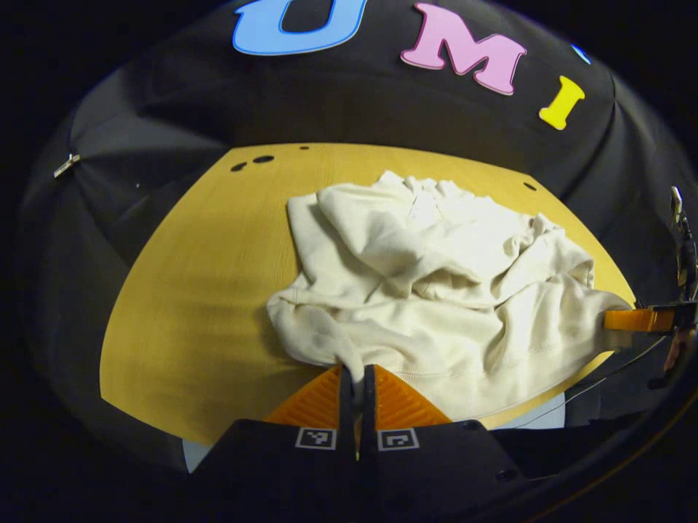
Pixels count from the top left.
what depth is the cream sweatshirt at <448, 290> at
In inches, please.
9.0 in.
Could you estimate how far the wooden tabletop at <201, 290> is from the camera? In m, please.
0.236 m.
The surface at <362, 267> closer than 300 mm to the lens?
Yes.
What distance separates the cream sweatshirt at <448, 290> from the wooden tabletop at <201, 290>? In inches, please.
11.1 in.
